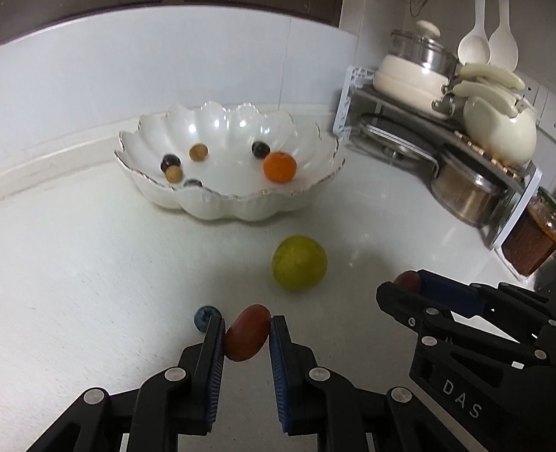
- distance from camera to the spot at <183, 130>? [millimetres] Use a full sentence.
- In camera coordinates, the spot at <183, 130> has a depth of 395 millimetres.
- How far are the spot at <183, 130> and the spot at <150, 281> from each other? [millimetres] Use a full sentence.
- Measured point to point, the spot at <183, 130> and the spot at <150, 281> are 270 millimetres apart.
- What's the range from the camera to the spot at <150, 281>? [millimetres] Use a full sentence.
- Along the camera's viewing axis, the spot at <150, 281> is 222 millimetres out.
- what depth is the spot at <120, 341> at
[millimetres] Use a full sentence.
- By my estimate, the spot at <120, 341> is 171 millimetres from the camera.
